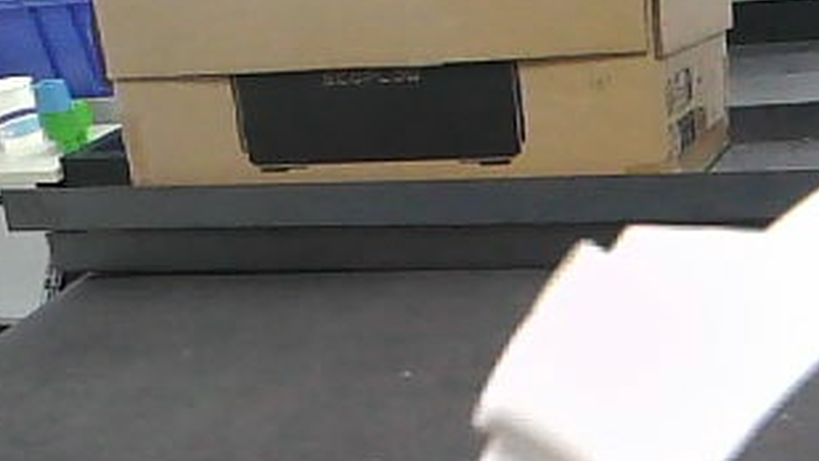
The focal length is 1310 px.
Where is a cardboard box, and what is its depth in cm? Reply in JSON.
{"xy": [496, 22], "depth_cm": 97.5}
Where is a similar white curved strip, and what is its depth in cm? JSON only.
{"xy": [666, 340], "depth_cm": 9.9}
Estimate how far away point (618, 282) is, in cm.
10.6
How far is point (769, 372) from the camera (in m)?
0.09
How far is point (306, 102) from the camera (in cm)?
103.9
